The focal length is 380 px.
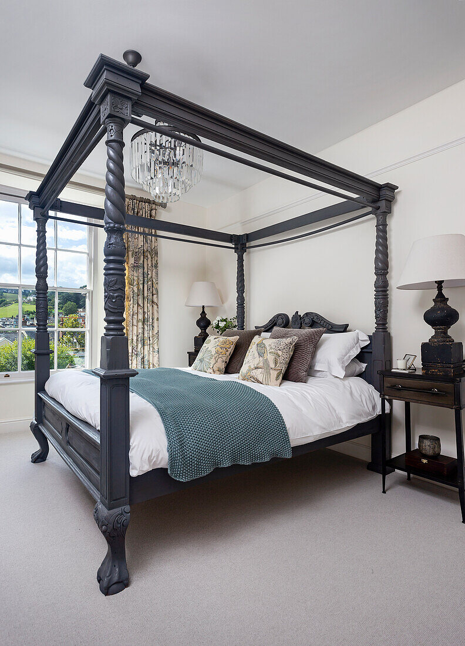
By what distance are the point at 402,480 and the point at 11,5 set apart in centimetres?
378

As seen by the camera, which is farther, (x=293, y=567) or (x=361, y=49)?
(x=361, y=49)

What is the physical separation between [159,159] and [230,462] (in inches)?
85.6

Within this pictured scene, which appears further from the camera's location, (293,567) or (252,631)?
(293,567)

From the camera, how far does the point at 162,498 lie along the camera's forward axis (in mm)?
2482

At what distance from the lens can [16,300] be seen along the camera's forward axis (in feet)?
13.1

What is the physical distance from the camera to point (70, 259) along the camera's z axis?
14.2 feet

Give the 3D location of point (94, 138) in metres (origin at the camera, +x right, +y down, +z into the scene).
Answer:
(-0.68, -0.91, 1.87)

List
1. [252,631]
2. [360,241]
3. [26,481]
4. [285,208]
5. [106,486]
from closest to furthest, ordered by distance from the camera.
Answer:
[252,631]
[106,486]
[26,481]
[360,241]
[285,208]

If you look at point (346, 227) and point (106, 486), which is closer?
point (106, 486)

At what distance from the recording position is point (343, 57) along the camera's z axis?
2447 millimetres

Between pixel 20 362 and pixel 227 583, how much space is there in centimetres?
332

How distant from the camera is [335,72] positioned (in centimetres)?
259

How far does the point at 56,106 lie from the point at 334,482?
11.7 feet

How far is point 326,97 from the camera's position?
2854 millimetres

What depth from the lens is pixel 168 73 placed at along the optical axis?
8.57 ft

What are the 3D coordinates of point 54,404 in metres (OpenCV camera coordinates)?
(-1.23, 0.56, 2.62)

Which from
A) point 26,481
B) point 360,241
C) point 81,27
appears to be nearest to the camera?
point 81,27

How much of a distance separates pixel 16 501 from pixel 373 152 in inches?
146

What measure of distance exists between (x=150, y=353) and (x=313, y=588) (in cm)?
340

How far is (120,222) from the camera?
1650 millimetres

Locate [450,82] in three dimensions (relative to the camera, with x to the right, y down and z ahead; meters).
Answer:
(1.52, -1.68, 2.64)

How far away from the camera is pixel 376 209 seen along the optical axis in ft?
9.60
